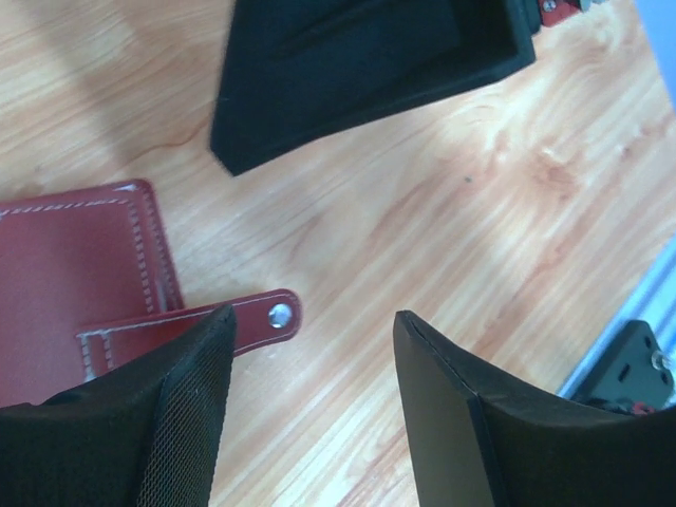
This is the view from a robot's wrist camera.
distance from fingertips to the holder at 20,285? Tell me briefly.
9 centimetres.
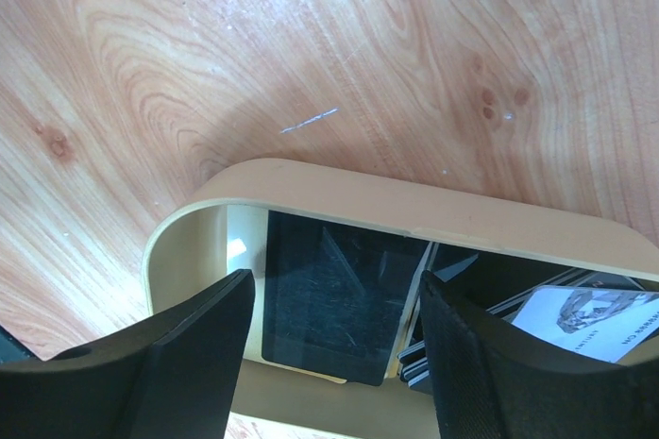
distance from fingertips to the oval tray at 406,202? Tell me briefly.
4 centimetres.
